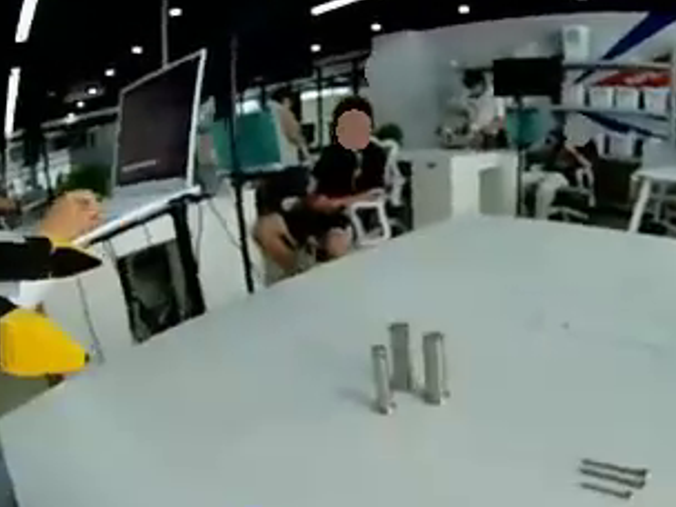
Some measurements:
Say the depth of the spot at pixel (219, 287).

roughly 2.29 m

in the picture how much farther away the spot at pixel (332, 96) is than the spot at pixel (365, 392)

roughly 5.79 m

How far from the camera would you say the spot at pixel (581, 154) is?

roughly 4.19 m

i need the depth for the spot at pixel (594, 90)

roughly 4.55 m

